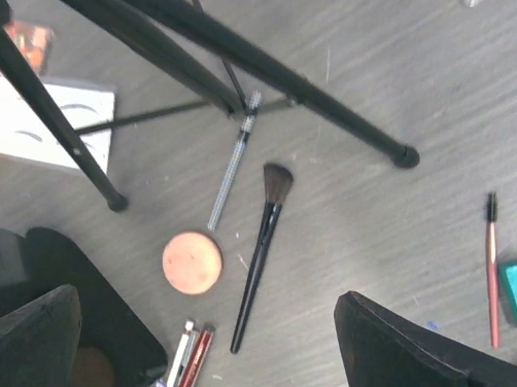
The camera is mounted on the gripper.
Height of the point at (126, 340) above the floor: 2.7 centimeters
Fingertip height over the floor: 25.4 centimeters
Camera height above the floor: 39.1 centimeters
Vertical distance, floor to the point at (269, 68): 16.3 centimeters
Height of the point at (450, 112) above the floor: 0.0 centimeters
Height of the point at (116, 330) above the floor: 2.9 centimeters
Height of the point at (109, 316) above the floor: 2.4 centimeters
